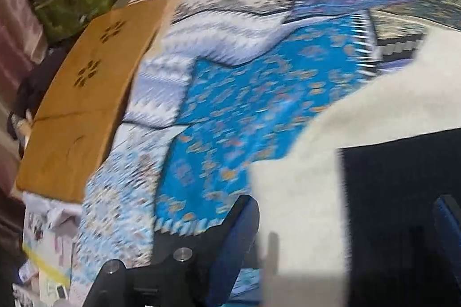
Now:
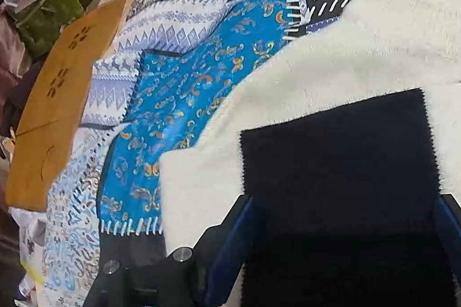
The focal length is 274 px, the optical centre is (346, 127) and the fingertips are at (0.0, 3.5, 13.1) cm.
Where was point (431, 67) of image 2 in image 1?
out of view
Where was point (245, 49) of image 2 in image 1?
[319, 74]
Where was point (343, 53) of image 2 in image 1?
[416, 93]
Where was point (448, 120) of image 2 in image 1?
out of view
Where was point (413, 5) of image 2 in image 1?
out of view
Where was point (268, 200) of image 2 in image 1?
[363, 209]
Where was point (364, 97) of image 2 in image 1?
[434, 129]
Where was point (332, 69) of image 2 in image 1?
[408, 104]
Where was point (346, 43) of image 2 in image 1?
[418, 85]
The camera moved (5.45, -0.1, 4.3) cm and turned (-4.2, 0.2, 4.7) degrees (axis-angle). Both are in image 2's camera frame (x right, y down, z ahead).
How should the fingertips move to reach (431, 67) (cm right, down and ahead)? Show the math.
Same point in image 1: out of view, so can't triangulate
Estimated depth ≈ 16.1 cm
Right of the camera ≈ 5.2 cm
Down from the camera ≈ -3.7 cm
Offset = (right, down, depth) - fingertips = (5.2, -3.7, 16.1) - (0.0, 3.5, 13.1) = (5.2, -7.2, 3.0) cm
If I closed now, would that point be between the fingertips? no
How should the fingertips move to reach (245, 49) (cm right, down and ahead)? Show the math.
Same point in image 1: (319, 74)
Lens distortion: too large to triangulate
Estimated depth ≈ 21.7 cm
Right of the camera ≈ -8.7 cm
Down from the camera ≈ -6.7 cm
Offset = (right, down, depth) - fingertips = (-8.7, -6.7, 21.7) - (0.0, 3.5, 13.1) = (-8.7, -10.2, 8.6) cm
If I closed now, would that point be between the fingertips? no
